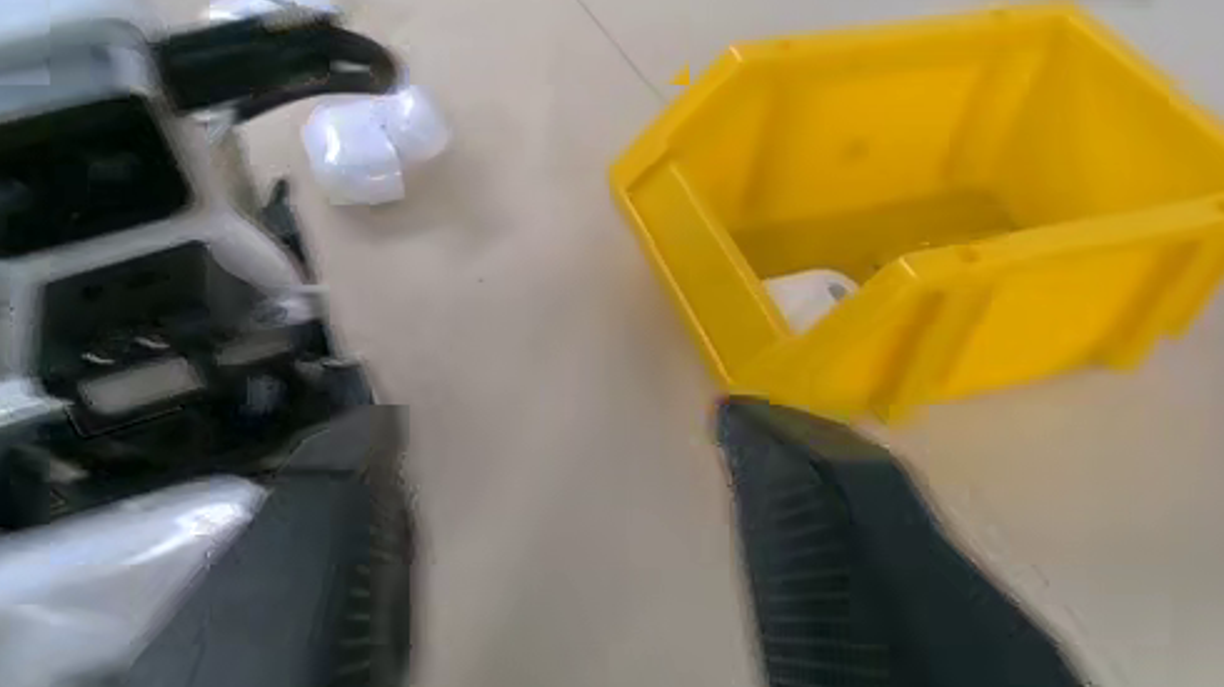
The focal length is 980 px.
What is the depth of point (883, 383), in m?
0.293
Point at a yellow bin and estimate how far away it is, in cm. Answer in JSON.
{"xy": [1092, 253], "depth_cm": 26.3}
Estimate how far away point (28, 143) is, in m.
0.151
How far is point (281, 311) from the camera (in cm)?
19.5
